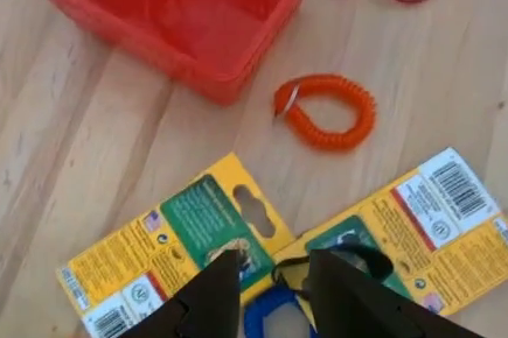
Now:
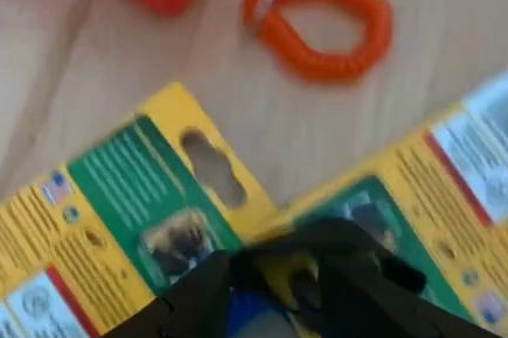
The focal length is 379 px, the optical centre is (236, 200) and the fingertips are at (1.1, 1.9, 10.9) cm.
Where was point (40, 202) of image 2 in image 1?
[142, 230]
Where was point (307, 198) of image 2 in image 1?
[314, 231]
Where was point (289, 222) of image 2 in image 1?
[301, 247]
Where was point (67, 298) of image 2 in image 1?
[159, 292]
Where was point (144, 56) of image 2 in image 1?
[207, 132]
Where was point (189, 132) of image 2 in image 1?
[239, 186]
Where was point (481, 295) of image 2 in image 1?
[427, 295]
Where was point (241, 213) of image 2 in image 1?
[271, 240]
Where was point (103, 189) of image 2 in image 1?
[183, 223]
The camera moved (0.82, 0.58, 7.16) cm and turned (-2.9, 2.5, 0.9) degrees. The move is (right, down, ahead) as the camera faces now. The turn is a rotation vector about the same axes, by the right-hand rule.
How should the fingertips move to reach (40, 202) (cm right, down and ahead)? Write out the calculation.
In image 1: (142, 230)
Lens distortion: small
Corrected for the turn = (142, 230) rotated by (2.9, -2.5, -0.9) degrees = (125, 213)
Shift in x = 125 − 40 = 85 px
Pixels from centre = 125 − 236 = -111 px
Depth = (focal length × move right − pixels from centre × move ahead) / shift = (379 × 0.82 − (-111) × 7.16) / 85 = (310.78 − (-794.76)) / 85 = 1105.54 / 85 = 13.0 cm
Right of the camera = (x − centre x) × depth / focal length = (40 − 236) × 13.0 / 379 = -6.7 cm
Down from the camera = (y − centre y) × depth / focal length = (202 − 200) × 13.0 / 379 = 0.1 cm
Offset = (right, down, depth) − fingertips = (-6.7, 0.1, 13.0) − (1.1, 1.9, 10.9) = (-7.8, -1.8, 2.1) cm
Between the fingers? no
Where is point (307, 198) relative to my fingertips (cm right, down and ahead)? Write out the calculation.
In image 1: (314, 231)
Lens distortion: small
Corrected for the turn = (314, 231) rotated by (2.9, -2.5, -0.9) degrees = (297, 210)
Shift in y = 210 − 198 = 12 px
Pixels from centre = 210 − 200 = 10 px
Depth = (focal length × move down − pixels from centre × move ahead) / shift = (379 × 0.58 − 10 × 7.16) / 12 = (219.82 − 71.6) / 12 = 148.22 / 12 = 12.4 cm
Right of the camera = (x − centre x) × depth / focal length = (307 − 236) × 12.4 / 379 = 2.3 cm
Down from the camera = (y − centre y) × depth / focal length = (198 − 200) × 12.4 / 379 = -0.1 cm
Offset = (right, down, depth) − fingertips = (2.3, -0.1, 12.4) − (1.1, 1.9, 10.9) = (1.2, -2.0, 1.5) cm
Between the fingers? no
